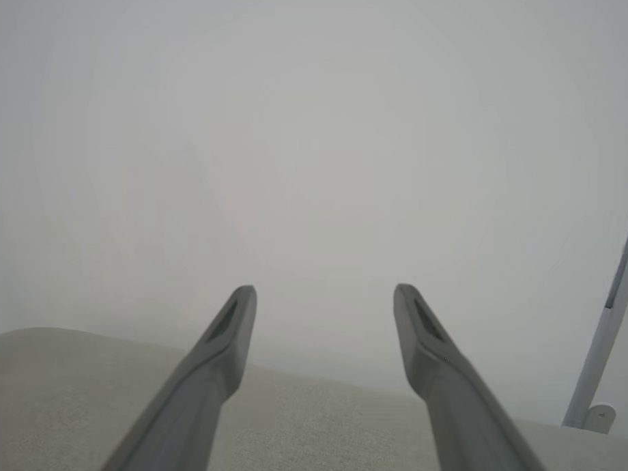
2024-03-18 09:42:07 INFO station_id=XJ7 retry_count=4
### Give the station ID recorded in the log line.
XJ7

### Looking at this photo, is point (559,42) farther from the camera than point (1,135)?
Nope

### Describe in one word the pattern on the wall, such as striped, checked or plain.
Plain

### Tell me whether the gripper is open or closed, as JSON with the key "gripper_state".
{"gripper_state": "open"}

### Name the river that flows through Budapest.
The Danube

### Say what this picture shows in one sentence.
Two grey gripper fingers reach over a greyish-beige surface in front of a pale wall, with a slanted grey bar at the right edge.

